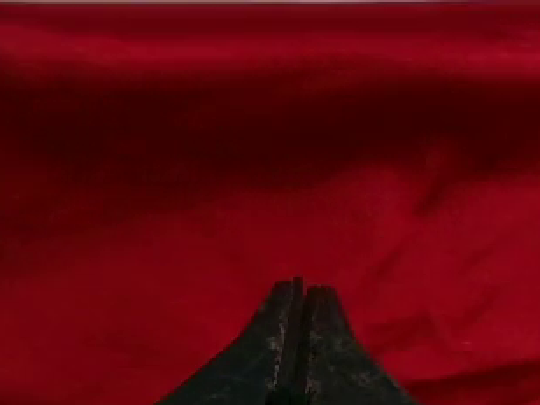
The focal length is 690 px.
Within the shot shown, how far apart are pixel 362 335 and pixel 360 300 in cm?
1.2

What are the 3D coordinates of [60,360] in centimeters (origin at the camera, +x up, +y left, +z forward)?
(-4.2, 5.5, 18.6)

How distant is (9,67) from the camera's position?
0.16 metres

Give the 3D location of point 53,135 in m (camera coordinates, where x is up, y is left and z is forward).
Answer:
(0.016, 0.052, 0.170)

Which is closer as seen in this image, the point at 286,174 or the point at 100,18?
the point at 100,18

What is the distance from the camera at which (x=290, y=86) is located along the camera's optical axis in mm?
172

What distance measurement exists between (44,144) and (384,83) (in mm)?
86

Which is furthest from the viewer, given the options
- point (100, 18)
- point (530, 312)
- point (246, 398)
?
point (530, 312)

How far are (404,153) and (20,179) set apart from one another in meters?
0.10

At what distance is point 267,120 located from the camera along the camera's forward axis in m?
0.18

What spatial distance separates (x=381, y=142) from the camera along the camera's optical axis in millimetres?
186

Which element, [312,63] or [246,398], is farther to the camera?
[312,63]

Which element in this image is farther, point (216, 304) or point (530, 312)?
point (530, 312)

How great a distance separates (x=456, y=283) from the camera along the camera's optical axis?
214mm

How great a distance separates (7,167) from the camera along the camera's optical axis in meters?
0.17

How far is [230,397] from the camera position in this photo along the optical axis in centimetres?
8.5

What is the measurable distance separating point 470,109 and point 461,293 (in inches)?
2.40

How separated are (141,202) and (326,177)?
0.05 meters

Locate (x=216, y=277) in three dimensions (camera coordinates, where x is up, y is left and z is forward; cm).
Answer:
(-2.1, 1.4, 18.9)

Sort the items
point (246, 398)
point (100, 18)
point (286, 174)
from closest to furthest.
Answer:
point (246, 398) < point (100, 18) < point (286, 174)

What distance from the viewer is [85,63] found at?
0.16 meters

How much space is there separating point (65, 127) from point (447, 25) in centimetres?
10.2

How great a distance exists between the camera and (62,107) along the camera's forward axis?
16.6 centimetres
